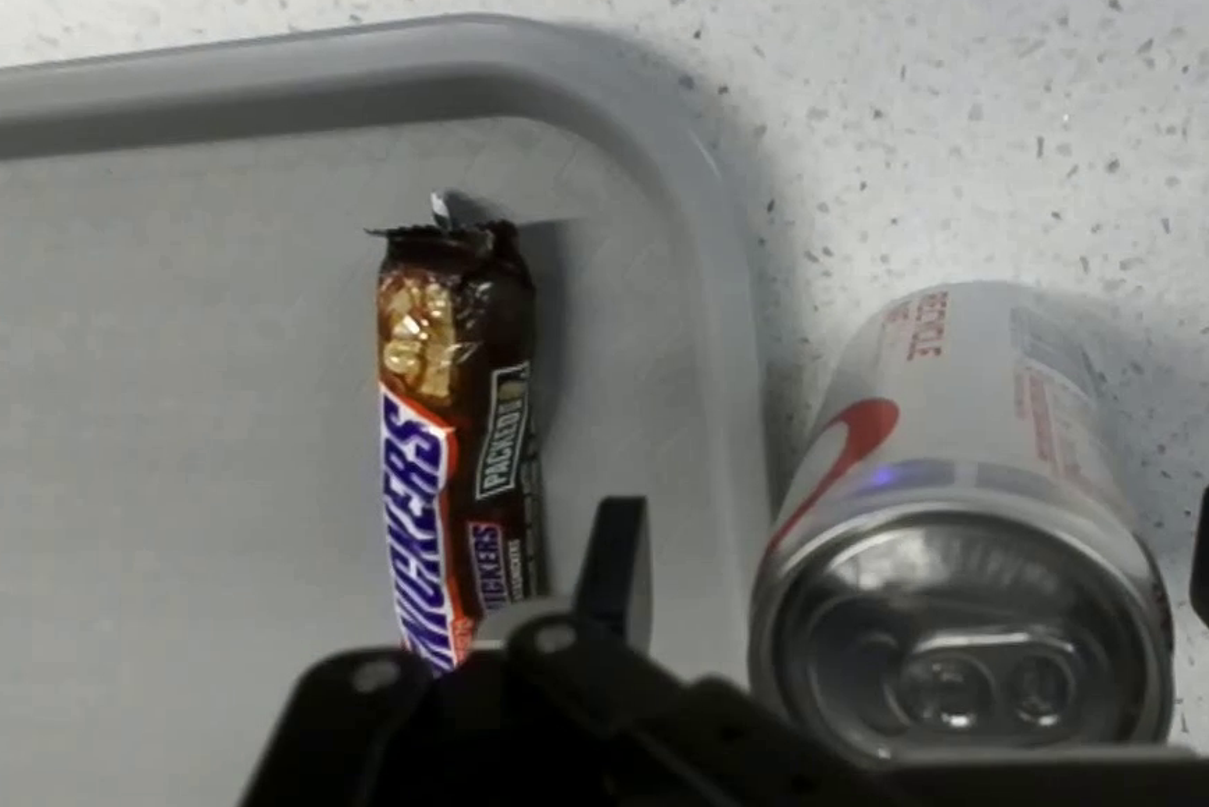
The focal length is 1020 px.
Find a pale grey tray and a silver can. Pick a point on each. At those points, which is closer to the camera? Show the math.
Pale grey tray: pixel (106, 516), depth ≈ 28.7 cm
Silver can: pixel (961, 606), depth ≈ 13.1 cm
Comparison: 13.1 < 28.7
Closer to the camera: silver can
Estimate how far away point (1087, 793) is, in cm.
8.9
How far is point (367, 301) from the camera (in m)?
0.244
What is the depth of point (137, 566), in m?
0.291
